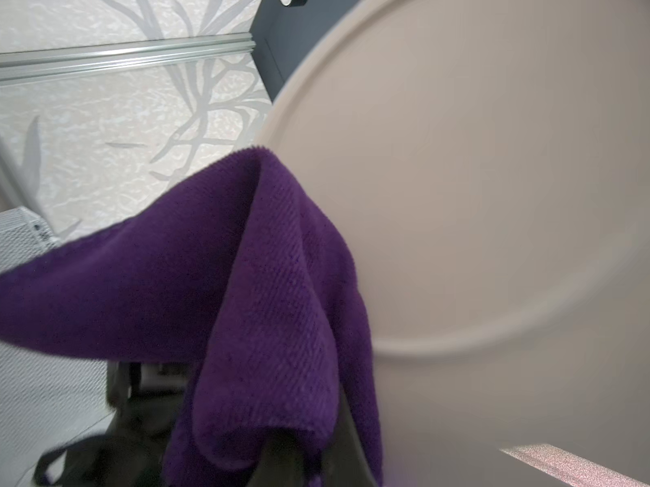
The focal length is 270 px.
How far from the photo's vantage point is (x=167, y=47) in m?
0.59

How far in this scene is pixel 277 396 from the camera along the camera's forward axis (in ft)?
0.21

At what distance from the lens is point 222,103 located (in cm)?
67.5

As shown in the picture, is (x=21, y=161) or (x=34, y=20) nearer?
(x=34, y=20)

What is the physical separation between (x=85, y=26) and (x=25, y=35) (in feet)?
0.29

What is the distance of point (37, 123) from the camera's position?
474mm

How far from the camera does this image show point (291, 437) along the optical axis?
6.7 cm

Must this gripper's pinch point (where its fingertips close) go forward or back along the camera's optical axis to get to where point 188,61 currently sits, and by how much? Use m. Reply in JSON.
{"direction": "forward", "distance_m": 0.539}

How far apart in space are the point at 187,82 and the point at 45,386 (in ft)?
2.06

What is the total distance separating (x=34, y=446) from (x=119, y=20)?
0.70 meters

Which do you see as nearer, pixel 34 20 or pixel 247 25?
pixel 34 20

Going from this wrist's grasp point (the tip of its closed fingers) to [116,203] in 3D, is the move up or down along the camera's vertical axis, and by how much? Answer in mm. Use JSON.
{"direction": "up", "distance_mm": 127}

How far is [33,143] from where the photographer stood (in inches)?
18.43

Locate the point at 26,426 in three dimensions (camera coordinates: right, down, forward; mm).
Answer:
(-476, 274, 412)

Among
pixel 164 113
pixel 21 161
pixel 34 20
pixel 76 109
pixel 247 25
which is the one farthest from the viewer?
pixel 247 25

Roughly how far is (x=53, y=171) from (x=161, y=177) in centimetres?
17.6

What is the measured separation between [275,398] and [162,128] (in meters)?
0.69

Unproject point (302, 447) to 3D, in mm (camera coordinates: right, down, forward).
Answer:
(-6, 46, 66)

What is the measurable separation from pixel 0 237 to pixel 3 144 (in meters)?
0.16

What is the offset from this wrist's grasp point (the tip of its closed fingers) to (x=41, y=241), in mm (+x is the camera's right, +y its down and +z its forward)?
(-471, -53, 338)

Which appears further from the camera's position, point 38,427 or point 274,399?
point 38,427

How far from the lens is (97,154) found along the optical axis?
52.0 cm

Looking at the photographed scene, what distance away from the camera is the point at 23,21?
16.06 inches

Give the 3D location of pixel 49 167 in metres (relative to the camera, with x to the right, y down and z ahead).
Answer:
(-0.510, -0.133, 0.478)

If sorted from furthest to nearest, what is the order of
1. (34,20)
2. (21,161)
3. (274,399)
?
1. (21,161)
2. (34,20)
3. (274,399)

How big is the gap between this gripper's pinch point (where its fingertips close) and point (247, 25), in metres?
0.83

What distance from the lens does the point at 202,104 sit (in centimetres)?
64.5
